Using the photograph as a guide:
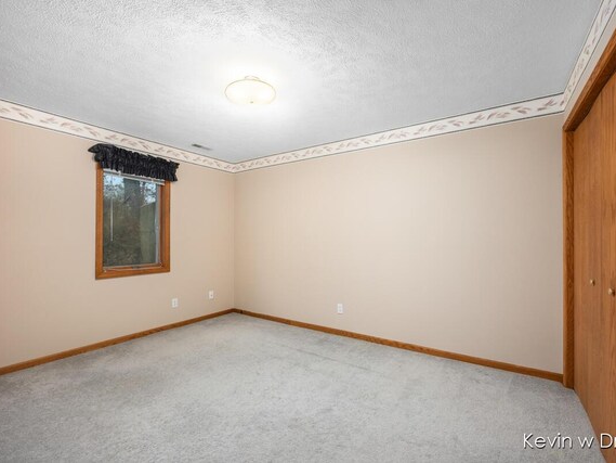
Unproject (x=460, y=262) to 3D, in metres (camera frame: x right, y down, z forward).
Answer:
(1.54, 0.31, 3.02)

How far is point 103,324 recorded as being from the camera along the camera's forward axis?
11.6 ft

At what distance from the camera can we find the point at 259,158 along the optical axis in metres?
4.73

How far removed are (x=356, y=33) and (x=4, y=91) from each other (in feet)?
9.59

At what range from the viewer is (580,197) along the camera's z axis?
87.0 inches

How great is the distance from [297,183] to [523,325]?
305 centimetres

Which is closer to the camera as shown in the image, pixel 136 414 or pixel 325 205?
pixel 136 414

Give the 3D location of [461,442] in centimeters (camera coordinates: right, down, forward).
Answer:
(93, 127, 180)

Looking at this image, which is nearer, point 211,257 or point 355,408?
point 355,408

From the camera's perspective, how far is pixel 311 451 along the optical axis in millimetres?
1775

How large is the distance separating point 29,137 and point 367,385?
384cm

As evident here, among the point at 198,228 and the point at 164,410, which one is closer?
the point at 164,410

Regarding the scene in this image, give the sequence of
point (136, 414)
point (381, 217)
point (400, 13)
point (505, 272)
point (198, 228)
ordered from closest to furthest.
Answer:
point (400, 13) < point (136, 414) < point (505, 272) < point (381, 217) < point (198, 228)

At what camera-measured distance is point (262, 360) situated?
310 centimetres

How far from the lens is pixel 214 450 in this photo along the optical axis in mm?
1808

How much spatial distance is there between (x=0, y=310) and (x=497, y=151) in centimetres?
474

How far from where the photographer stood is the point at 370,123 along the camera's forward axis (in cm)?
328

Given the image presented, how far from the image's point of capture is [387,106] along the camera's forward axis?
9.41 ft

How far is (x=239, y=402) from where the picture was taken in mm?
2317

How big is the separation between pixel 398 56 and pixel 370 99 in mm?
651

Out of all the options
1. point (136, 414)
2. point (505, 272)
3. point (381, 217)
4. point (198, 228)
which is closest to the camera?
point (136, 414)

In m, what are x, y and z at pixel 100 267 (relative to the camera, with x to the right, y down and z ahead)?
(-2.27, 0.39, 3.51)

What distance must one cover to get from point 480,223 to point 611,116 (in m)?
1.41
